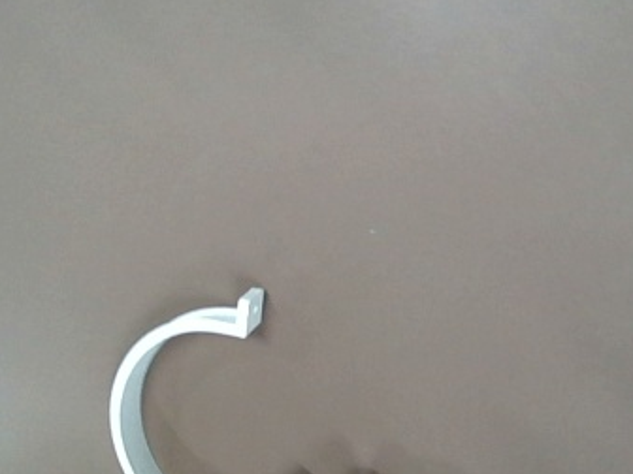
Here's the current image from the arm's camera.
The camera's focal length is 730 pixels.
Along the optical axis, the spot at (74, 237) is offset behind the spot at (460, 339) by 8.6 cm.
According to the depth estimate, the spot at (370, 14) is 42.9 cm from the camera.
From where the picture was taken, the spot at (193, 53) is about 47.2 cm away.
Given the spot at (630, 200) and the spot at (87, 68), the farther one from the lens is the spot at (87, 68).
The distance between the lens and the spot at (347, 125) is 44.4 cm.
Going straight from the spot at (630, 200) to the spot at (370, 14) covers 18.3 cm.
